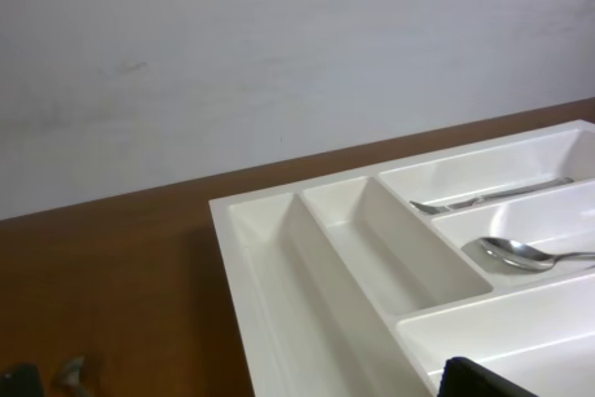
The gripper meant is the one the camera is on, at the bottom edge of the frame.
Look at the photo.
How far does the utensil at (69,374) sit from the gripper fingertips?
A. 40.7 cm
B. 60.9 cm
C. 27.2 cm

C.

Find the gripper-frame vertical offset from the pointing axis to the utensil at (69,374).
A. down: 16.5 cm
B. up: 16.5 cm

A.

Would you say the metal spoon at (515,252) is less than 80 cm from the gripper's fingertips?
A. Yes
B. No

A.

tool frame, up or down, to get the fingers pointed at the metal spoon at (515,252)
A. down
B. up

A.

